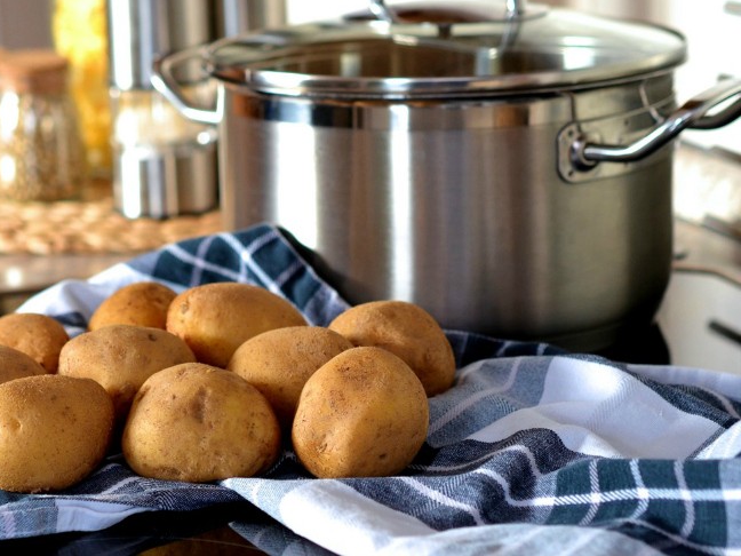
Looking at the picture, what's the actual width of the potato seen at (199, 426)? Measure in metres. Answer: 0.065 meters, roughly.
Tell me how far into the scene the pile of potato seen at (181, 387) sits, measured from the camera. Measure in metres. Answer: Estimated at 0.830 meters.
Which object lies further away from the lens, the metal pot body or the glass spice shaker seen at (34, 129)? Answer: Probably the glass spice shaker.
